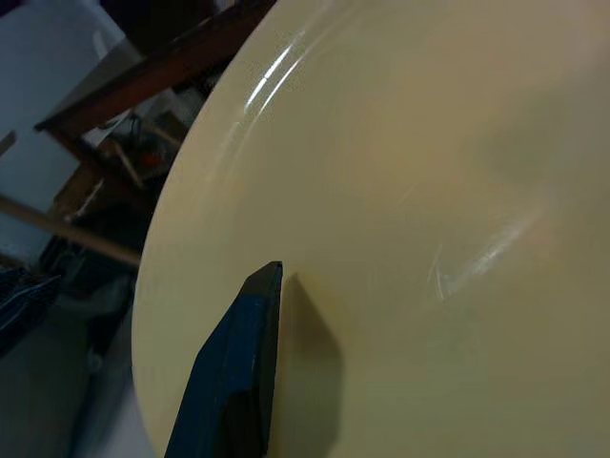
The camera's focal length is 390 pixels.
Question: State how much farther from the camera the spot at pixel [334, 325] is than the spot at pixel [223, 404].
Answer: 0.037 meters farther.

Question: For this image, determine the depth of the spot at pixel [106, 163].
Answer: Roughly 1.040 meters from the viewpoint.

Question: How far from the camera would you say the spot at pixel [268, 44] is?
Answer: 0.161 meters from the camera.

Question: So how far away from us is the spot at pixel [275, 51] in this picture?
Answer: The depth is 0.160 meters.

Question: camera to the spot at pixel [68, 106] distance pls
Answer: Looks like 0.889 meters.

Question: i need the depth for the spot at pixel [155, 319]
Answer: Roughly 0.136 meters.

